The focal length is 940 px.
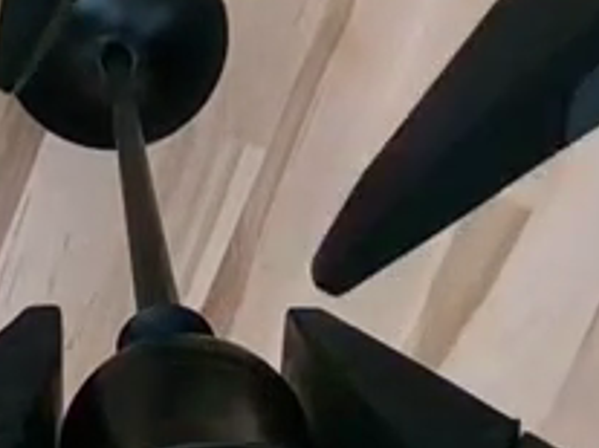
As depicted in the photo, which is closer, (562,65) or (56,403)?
(56,403)

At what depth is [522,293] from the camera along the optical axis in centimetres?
45.1

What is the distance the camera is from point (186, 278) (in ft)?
1.284

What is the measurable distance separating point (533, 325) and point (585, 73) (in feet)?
1.137

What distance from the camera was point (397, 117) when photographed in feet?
1.356

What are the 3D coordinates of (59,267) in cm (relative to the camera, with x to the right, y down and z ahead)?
(-9.7, 1.8, 37.0)

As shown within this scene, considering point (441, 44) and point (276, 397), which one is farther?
point (441, 44)

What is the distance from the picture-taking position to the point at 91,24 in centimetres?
26.8

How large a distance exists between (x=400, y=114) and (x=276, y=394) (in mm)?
332

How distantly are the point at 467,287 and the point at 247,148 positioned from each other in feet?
0.397

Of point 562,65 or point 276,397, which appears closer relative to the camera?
point 276,397

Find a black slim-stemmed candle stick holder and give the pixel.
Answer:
(143, 186)

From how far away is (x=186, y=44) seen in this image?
0.908 feet

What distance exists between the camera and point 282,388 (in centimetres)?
9.3

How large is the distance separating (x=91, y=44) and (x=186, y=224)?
12.9 cm

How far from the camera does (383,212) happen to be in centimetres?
13.2

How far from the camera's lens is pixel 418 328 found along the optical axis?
0.435 meters

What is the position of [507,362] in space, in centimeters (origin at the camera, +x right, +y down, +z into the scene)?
(9.0, 6.3, 45.5)
